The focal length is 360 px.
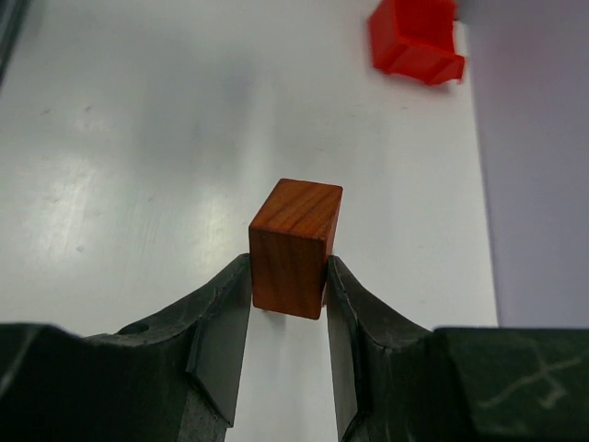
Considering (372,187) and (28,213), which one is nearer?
(28,213)

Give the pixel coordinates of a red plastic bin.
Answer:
(416,38)

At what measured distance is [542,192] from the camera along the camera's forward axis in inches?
20.97

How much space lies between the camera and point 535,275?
52.4 cm

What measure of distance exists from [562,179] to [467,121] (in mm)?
211

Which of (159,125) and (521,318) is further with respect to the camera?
(521,318)

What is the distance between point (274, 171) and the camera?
0.486 meters

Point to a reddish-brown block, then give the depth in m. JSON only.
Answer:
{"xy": [294, 243], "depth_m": 0.133}

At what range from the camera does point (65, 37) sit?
1.407ft

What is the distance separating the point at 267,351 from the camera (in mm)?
421

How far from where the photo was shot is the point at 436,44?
641mm

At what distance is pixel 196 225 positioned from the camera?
42.9cm

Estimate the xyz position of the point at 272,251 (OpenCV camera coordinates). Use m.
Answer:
(-0.011, 0.012, 0.136)

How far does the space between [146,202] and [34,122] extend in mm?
145

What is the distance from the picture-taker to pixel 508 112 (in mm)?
612

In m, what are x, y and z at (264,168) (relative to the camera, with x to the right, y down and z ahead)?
(-0.050, -0.068, 0.482)

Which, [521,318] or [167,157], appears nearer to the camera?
[167,157]

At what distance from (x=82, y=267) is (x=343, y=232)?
12.41 inches

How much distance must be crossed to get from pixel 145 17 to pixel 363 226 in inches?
16.03
